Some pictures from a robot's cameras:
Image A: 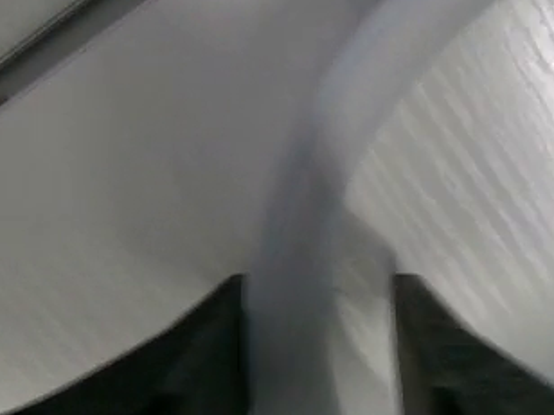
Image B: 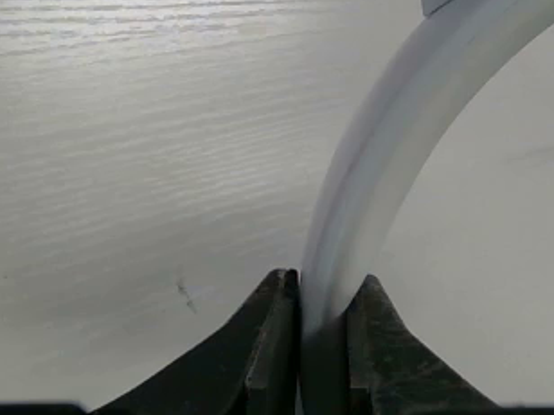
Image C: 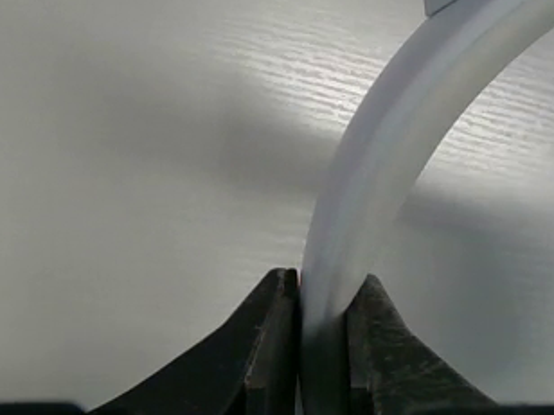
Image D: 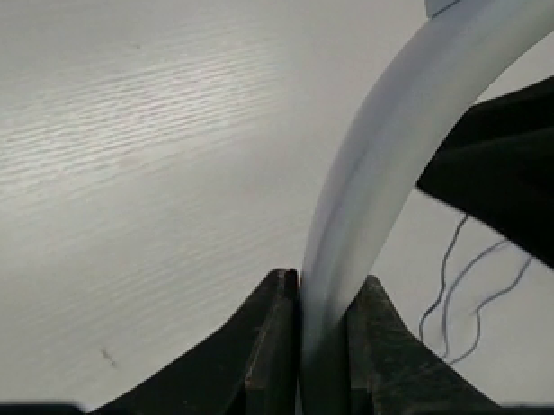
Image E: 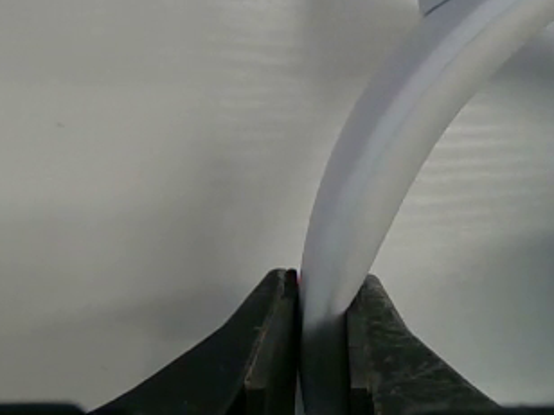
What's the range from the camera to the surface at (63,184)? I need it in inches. 7.0
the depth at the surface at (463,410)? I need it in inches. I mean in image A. 2.9
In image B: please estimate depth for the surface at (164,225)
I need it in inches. 10.2
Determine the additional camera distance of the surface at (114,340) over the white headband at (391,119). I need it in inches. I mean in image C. 4.8
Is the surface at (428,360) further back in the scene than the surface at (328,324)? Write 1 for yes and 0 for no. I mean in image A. 0
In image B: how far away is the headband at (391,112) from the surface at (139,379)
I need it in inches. 6.8
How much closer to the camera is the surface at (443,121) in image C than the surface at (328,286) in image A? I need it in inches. 1.1
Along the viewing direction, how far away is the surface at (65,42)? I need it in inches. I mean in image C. 9.3
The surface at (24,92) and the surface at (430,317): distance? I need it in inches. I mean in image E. 4.8
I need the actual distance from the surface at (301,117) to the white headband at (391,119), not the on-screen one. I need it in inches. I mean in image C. 5.4
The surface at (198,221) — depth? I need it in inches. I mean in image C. 9.5
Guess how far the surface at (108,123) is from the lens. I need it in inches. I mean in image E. 7.0
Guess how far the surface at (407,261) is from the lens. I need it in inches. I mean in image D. 18.0
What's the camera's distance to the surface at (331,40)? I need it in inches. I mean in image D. 18.5
